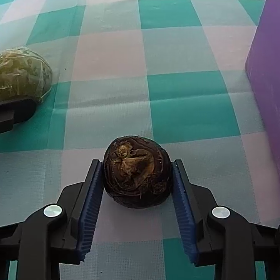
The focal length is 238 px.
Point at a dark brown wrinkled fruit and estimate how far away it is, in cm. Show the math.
Pixel: (137, 171)
Edge pixels: (103, 172), (173, 172)
Span in pixels = 173 - 103 = 70 px
Actual span ≈ 3.4 cm
Depth = focal length * actual span / span in pixels = 238 * 3.4 / 70 = 11.6 cm
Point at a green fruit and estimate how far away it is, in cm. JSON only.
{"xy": [16, 81], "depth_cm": 14.5}
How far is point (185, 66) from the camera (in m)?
0.18
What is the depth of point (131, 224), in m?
0.12
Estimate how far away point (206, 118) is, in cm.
15.0
